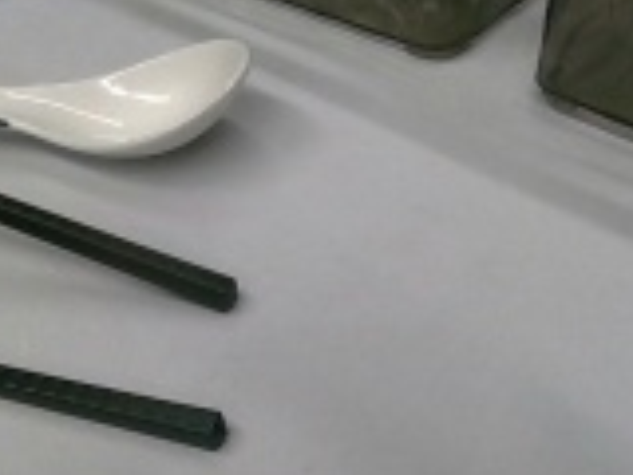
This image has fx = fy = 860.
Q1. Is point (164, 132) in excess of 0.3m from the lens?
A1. No

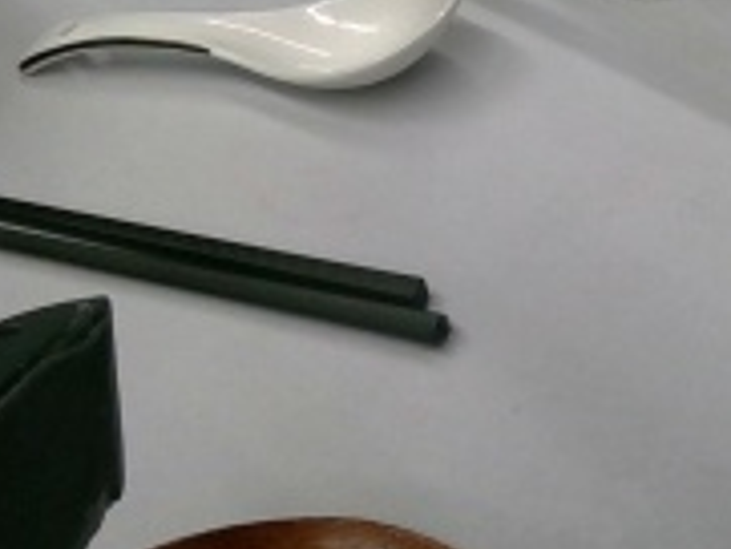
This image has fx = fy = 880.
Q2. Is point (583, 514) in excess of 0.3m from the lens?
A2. No

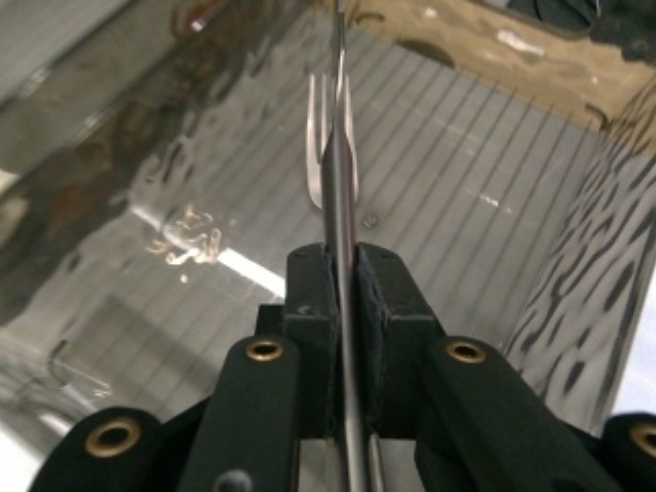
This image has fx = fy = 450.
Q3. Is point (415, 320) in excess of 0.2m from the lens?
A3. No

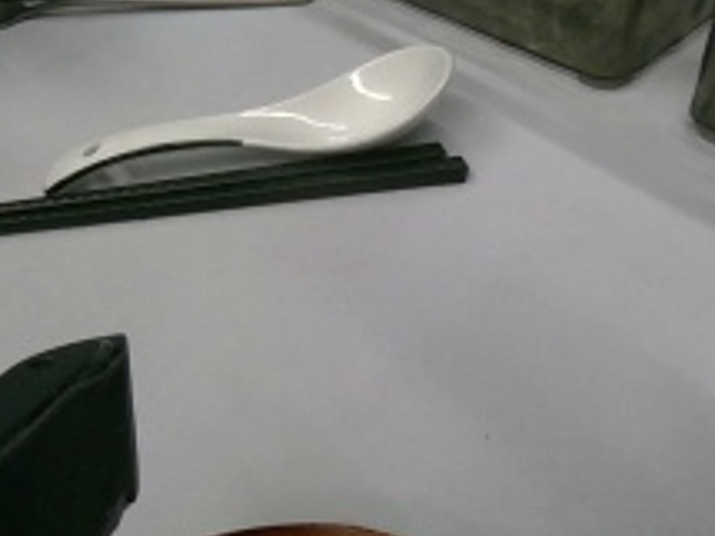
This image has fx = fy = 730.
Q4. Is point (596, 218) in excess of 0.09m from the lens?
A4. Yes

